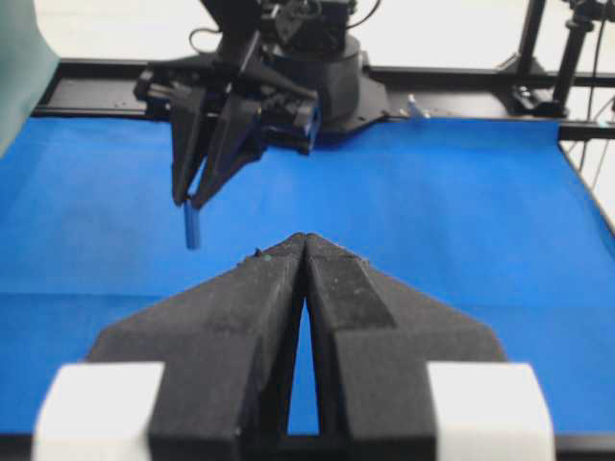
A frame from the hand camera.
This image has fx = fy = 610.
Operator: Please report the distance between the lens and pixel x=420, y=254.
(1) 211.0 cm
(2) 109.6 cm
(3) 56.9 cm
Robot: (3) 56.9 cm
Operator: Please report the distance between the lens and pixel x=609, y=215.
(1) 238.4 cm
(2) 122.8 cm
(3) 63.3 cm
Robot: (3) 63.3 cm
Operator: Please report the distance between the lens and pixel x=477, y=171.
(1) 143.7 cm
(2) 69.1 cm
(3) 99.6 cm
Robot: (2) 69.1 cm
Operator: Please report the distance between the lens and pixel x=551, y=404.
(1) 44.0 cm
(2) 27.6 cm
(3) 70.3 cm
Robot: (1) 44.0 cm
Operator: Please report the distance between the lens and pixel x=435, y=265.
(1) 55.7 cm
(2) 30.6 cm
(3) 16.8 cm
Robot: (1) 55.7 cm
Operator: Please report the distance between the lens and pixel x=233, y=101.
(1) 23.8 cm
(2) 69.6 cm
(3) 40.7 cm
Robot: (3) 40.7 cm
